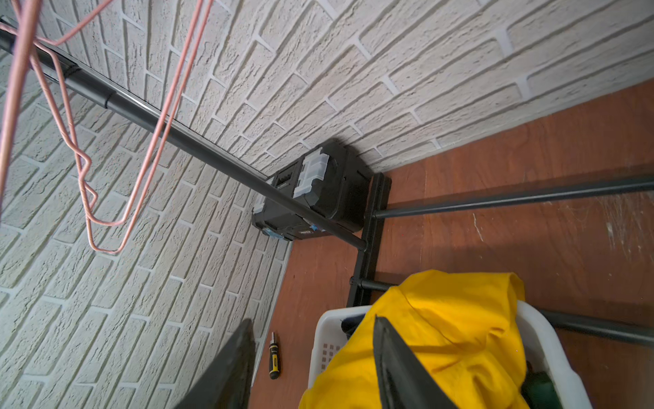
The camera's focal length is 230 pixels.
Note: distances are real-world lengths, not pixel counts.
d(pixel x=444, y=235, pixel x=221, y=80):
61 centimeters
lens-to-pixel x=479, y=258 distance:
38 centimeters
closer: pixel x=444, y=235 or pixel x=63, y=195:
pixel x=444, y=235
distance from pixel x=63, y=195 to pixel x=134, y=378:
49 centimeters
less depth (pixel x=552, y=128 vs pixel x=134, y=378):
pixel x=552, y=128
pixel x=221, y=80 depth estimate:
57 centimeters
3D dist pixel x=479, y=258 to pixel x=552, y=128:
23 centimeters
